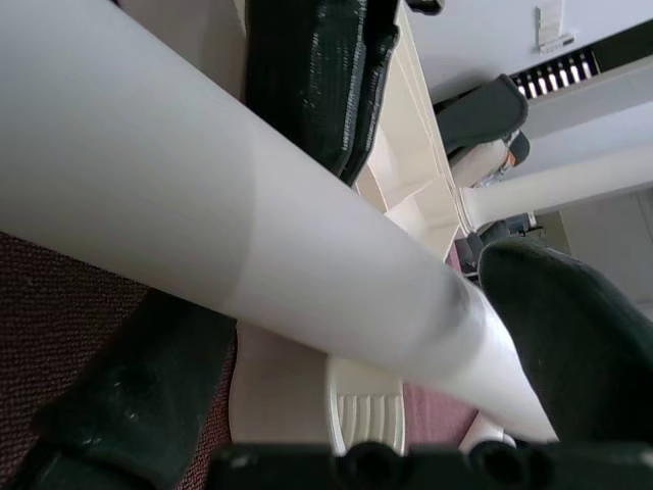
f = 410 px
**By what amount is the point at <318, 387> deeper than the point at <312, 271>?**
53 mm.

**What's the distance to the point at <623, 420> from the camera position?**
61 mm.

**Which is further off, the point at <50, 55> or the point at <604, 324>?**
The point at <604, 324>.

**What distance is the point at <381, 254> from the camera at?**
76 mm.

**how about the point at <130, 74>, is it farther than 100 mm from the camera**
No.

